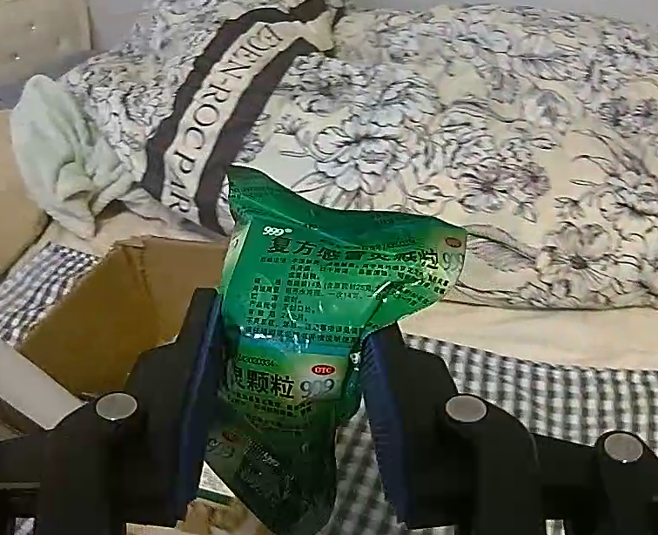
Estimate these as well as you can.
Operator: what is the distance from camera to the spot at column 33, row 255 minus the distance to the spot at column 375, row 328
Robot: 25.3 inches
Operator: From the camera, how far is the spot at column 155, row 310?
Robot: 23.3 inches
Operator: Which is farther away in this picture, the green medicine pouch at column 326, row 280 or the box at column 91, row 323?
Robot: The box
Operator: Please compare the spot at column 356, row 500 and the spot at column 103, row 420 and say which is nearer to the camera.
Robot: The spot at column 103, row 420
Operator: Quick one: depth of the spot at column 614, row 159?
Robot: 24.7 inches
